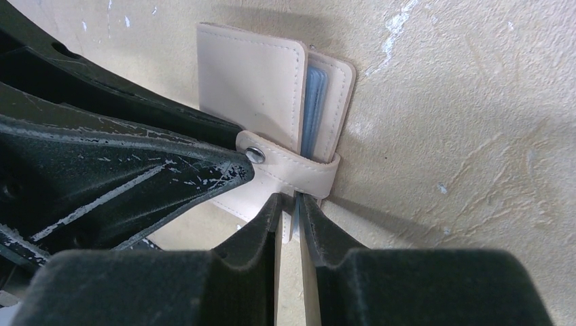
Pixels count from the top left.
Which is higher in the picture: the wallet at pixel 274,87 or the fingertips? The wallet at pixel 274,87.
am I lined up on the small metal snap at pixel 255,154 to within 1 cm No.
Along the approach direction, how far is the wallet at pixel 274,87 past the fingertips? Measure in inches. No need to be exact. 1 in.
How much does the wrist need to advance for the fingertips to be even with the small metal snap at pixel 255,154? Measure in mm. 11 mm.
